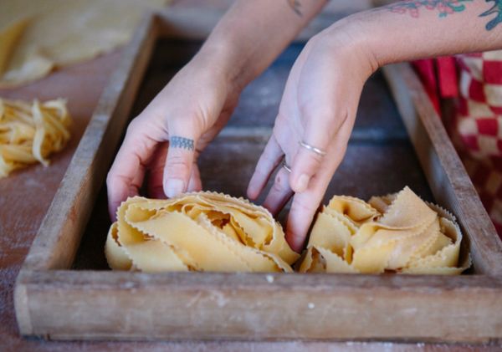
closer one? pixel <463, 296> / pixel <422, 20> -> Pixel <463, 296>
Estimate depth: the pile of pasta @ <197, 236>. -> ~0.677 metres
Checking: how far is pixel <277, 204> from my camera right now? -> ~0.769 metres
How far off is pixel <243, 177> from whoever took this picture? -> ~0.865 metres
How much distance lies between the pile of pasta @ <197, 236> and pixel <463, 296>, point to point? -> ~0.193 metres
